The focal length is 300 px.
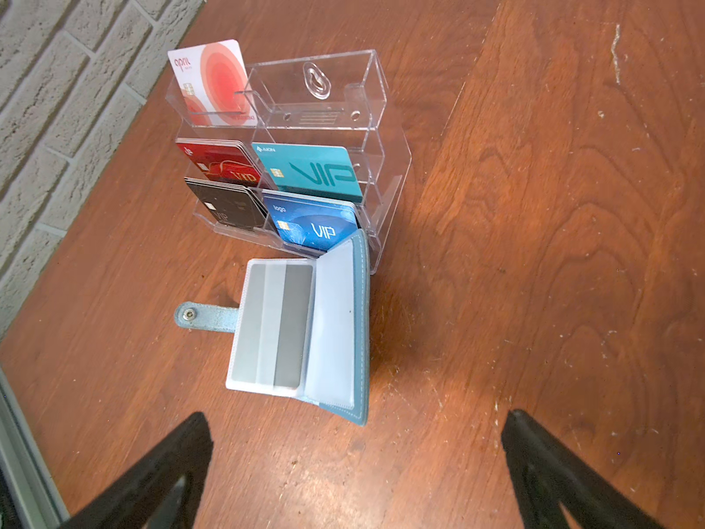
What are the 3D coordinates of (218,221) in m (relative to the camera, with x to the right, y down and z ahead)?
(-0.146, -0.044, 0.327)

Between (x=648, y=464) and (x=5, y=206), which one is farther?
(x=5, y=206)

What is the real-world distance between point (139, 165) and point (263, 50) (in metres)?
0.243

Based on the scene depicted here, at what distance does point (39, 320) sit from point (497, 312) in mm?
589

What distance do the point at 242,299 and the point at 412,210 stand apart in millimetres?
155

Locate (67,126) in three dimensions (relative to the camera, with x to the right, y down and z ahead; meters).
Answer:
(-0.475, -0.216, 0.496)

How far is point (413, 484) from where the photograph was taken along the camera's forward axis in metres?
0.186

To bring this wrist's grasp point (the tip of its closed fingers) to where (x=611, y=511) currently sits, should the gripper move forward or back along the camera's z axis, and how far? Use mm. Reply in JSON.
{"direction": "back", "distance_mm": 37}

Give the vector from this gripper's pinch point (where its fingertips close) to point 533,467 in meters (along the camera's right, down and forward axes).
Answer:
(0.049, 0.003, -0.014)

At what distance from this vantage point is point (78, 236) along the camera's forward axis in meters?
0.456

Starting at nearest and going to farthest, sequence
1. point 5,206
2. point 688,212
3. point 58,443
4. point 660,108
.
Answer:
1. point 688,212
2. point 660,108
3. point 58,443
4. point 5,206

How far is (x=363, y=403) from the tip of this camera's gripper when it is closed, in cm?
7.0

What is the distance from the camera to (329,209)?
21.1 centimetres

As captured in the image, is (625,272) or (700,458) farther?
(625,272)

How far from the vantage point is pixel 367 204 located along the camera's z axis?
0.205m

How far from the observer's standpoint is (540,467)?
0.256 feet

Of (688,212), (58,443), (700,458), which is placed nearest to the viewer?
(700,458)

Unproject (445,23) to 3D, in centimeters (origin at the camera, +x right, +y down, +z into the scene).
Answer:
(9.2, -22.3, 28.7)

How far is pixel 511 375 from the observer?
18.1cm

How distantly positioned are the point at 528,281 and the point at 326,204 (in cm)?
14.3

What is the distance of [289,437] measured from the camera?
227 mm

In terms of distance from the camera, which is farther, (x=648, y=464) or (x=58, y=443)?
(x=58, y=443)

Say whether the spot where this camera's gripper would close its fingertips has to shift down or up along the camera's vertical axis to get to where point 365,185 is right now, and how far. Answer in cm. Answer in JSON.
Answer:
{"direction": "up", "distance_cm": 10.1}

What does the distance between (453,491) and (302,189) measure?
0.221 m

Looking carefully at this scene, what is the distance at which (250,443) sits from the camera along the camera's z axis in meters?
0.239

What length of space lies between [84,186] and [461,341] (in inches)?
26.63

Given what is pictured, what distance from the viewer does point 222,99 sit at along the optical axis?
248 mm
